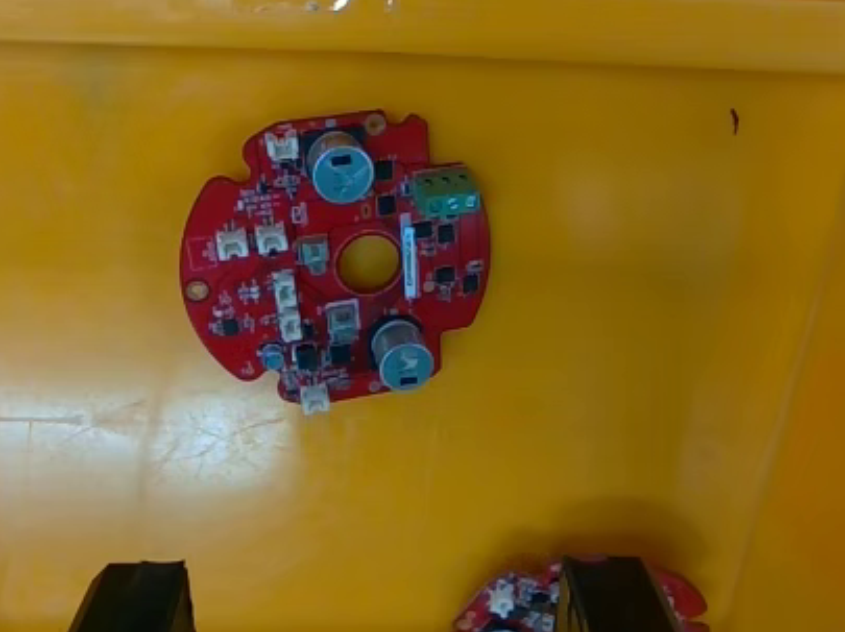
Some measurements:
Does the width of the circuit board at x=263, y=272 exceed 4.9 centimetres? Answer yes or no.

yes

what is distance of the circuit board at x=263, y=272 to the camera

24 centimetres

